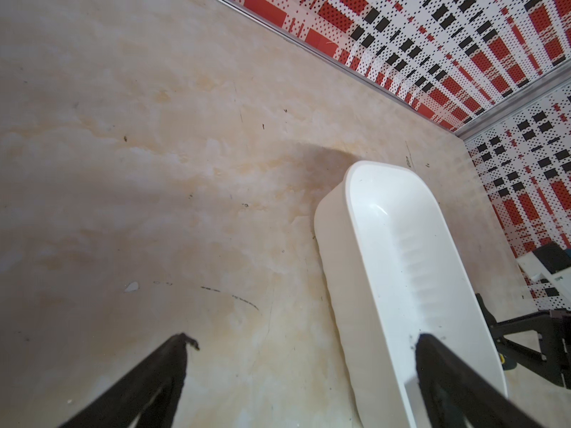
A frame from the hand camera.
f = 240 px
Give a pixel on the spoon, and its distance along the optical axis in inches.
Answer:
Not found
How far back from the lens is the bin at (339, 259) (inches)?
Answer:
8.6 inches
